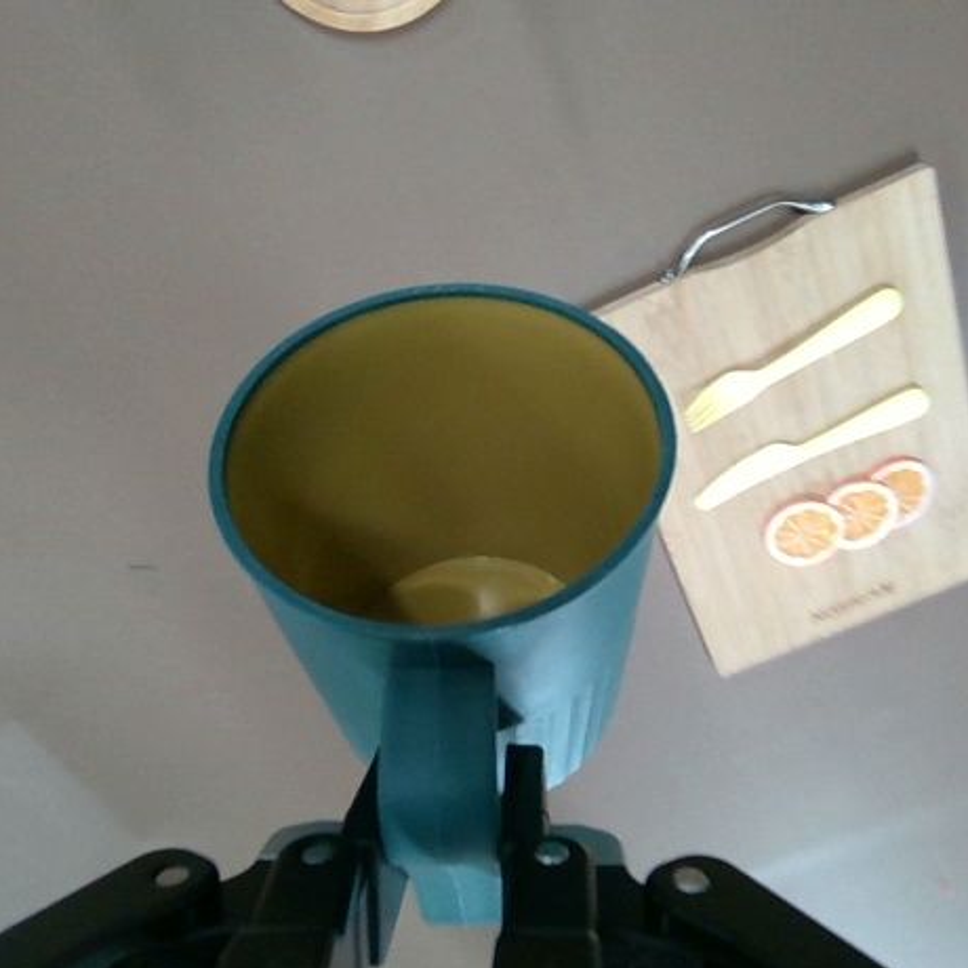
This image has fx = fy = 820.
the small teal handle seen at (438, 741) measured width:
1.8 cm
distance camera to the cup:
20.7 cm
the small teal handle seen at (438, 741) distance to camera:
12.6 cm
